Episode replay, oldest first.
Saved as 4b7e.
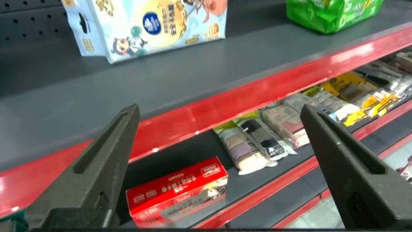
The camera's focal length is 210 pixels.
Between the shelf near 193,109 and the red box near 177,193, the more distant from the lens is the red box.
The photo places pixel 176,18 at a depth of 32.5 cm.
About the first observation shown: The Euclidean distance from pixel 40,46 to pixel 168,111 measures 32.6 cm.
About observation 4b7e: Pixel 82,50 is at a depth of 35.4 cm.
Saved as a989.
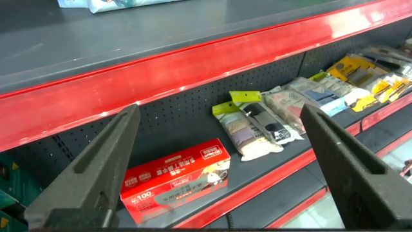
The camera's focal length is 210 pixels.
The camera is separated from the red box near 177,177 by 44.6 cm.
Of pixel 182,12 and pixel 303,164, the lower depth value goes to pixel 182,12.
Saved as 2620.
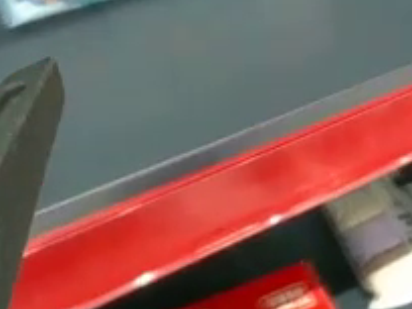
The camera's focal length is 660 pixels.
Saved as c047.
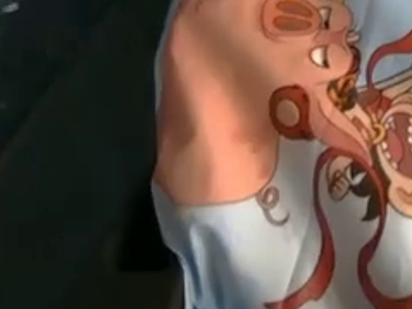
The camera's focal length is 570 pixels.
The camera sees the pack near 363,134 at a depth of 8.8 cm.
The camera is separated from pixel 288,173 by 9.1 cm.
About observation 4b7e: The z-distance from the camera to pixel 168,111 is 25.0 cm.
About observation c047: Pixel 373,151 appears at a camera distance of 8.7 cm.
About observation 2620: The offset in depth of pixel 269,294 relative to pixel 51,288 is 30.7 cm.
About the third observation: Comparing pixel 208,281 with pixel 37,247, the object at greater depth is pixel 208,281.
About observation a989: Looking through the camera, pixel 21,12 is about 29.5 cm away.
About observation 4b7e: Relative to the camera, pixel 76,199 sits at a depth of 6.7 cm.
